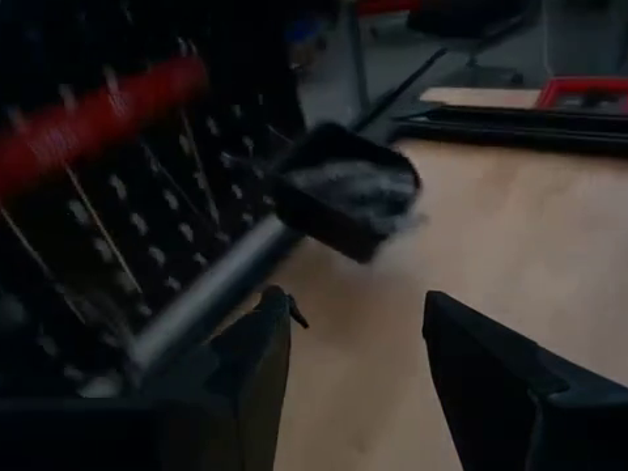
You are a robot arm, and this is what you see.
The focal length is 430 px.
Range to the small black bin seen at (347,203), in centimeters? 34.0 centimeters from the camera.
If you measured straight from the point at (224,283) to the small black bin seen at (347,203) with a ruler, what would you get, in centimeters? Roughly 14.3 centimeters in a straight line.
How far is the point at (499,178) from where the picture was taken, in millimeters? The point at (499,178) sits about 474 millimeters away.
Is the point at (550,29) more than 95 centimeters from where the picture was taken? Yes.
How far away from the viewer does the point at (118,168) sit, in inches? Roughly 11.5 inches from the viewpoint.
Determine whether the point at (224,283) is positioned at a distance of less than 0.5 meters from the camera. Yes.
